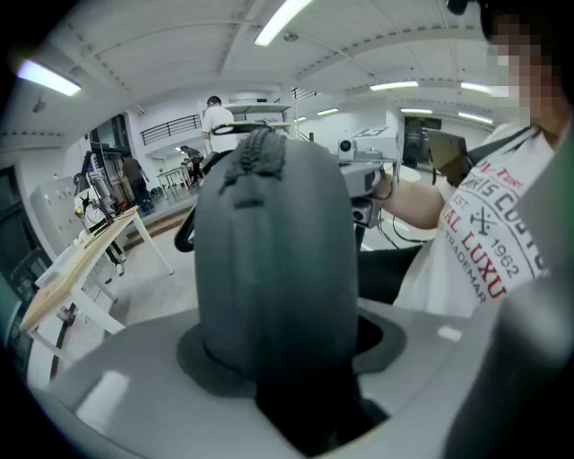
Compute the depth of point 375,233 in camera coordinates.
approximately 128.2 cm
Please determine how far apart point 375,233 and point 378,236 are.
approximately 4.9 cm
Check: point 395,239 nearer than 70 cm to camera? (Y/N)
N
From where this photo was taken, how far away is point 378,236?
approximately 124.7 cm
